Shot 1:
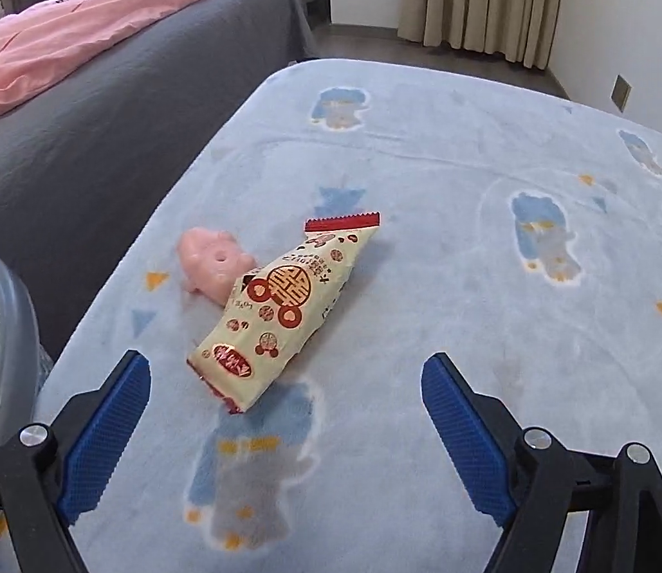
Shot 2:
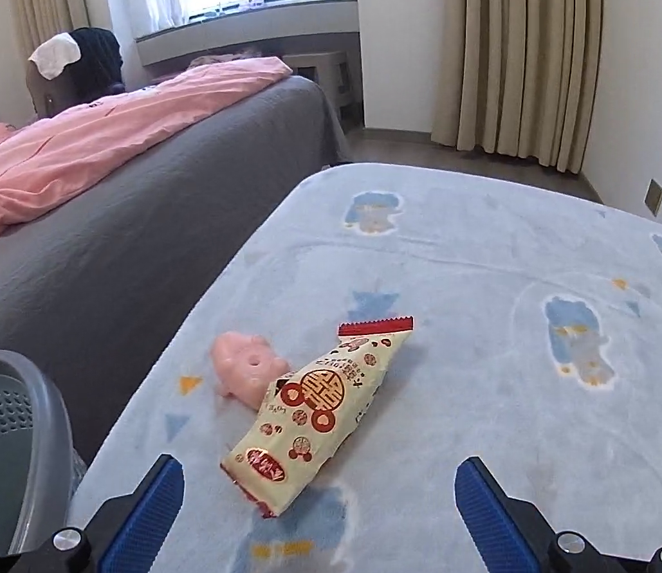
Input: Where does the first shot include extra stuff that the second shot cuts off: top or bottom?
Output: bottom
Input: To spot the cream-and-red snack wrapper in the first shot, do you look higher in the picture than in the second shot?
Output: yes
